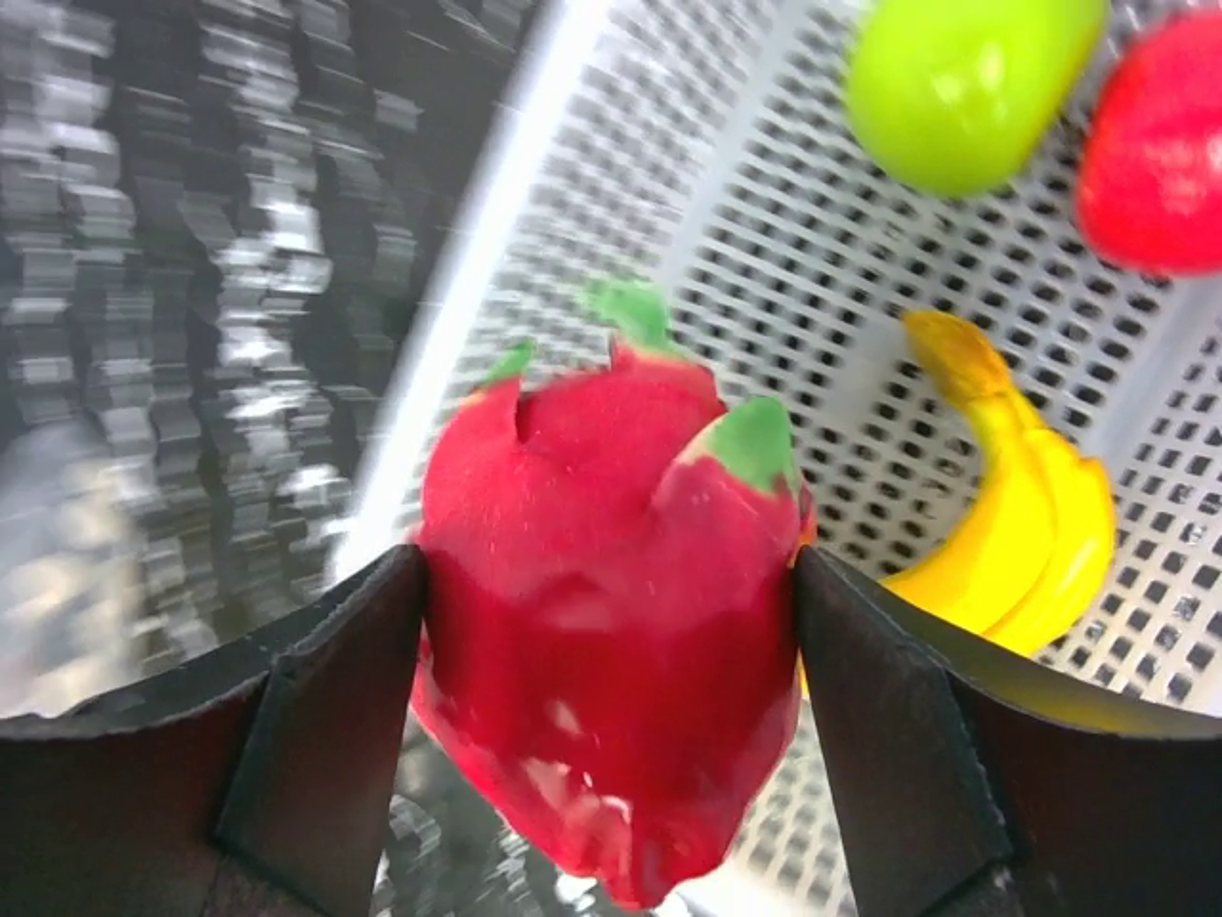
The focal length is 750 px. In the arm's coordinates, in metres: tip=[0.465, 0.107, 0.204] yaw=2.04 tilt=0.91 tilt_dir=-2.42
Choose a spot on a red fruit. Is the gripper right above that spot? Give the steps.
Red fruit: pixel (613, 526)
Going straight down, the gripper lands at: (609, 564)
Error right in the image ~ 0.008 m
Error up in the image ~ 0.009 m
Image right, in the arm's axes = (cos(yaw), sin(yaw)) = (cos(2.04), sin(2.04)) = (-0.452, 0.892)
Image up, in the arm's axes = (-sin(yaw), cos(yaw)) = (-0.892, -0.452)
Move = error right * image right + error up * image up = 0.008 * (-0.452, 0.892) + 0.009 * (-0.892, -0.452) = (-0.012, 0.003) m
Target = tip + move = (0.465, 0.107) + (-0.012, 0.003) = (0.453, 0.110) m
Distance to move = sqrt((-0.012)**2 + 0.003**2) = 0.012 m
Lined up (within 0.02 m)? 0.012 < 0.02, so yes
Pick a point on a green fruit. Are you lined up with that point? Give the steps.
Green fruit: pixel (957, 86)
Going straight down, the gripper lands at: (609, 564)
Error right in the image ~ 0.078 m
Error up in the image ~ 0.133 m
Image right, in the arm's axes = (cos(yaw), sin(yaw)) = (cos(2.04), sin(2.04)) = (-0.452, 0.892)
Image up, in the arm's axes = (-sin(yaw), cos(yaw)) = (-0.892, -0.452)
Move = error right * image right + error up * image up = 0.078 * (-0.452, 0.892) + 0.133 * (-0.892, -0.452) = (-0.154, 0.009) m
Target = tip + move = (0.465, 0.107) + (-0.154, 0.009) = (0.311, 0.116) m
Distance to move = sqrt((-0.154)**2 + 0.009**2) = 0.154 m
Lined up (within 0.02 m)? 0.154 >= 0.02, so no
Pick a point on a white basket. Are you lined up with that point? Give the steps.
White basket: pixel (673, 144)
Going straight down, the gripper lands at: (609, 564)
Error right in the image ~ -0.023 m (measured in the arm's xy plane; from this camera angle, the point appears right of the landing spot)
Error up in the image ~ 0.147 m
Image right, in the arm's axes = (cos(yaw), sin(yaw)) = (cos(2.04), sin(2.04)) = (-0.452, 0.892)
Image up, in the arm's axes = (-sin(yaw), cos(yaw)) = (-0.892, -0.452)
Move = error right * image right + error up * image up = -0.023 * (-0.452, 0.892) + 0.147 * (-0.892, -0.452) = (-0.121, -0.087) m
Target = tip + move = (0.465, 0.107) + (-0.121, -0.087) = (0.344, 0.020) m
Distance to move = sqrt((-0.121)**2 + (-0.087)**2) = 0.149 m
Lined up (within 0.02 m)? 0.149 >= 0.02, so no
